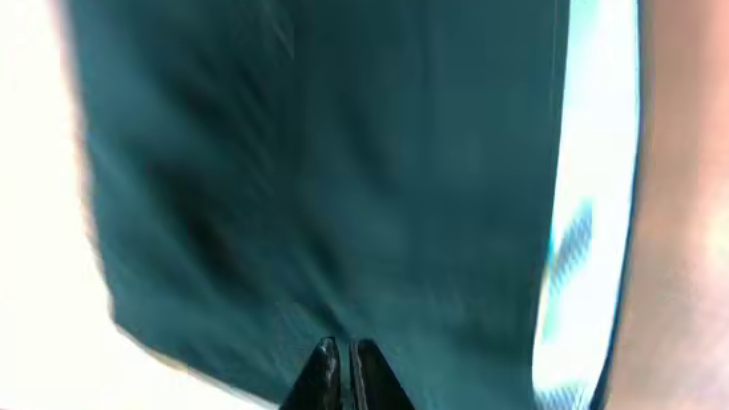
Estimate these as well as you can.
[INFO] further back: the spot at pixel <234, 224> or the spot at pixel <341, 53>: the spot at pixel <234, 224>
